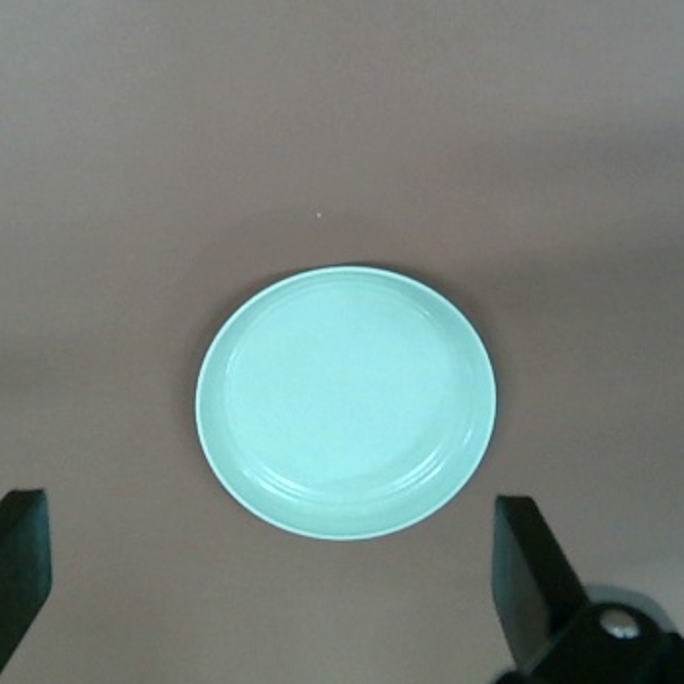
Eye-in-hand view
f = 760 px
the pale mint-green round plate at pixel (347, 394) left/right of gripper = right
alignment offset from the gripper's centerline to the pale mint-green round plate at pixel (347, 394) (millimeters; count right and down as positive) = 28, 89
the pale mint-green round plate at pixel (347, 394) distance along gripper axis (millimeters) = 347
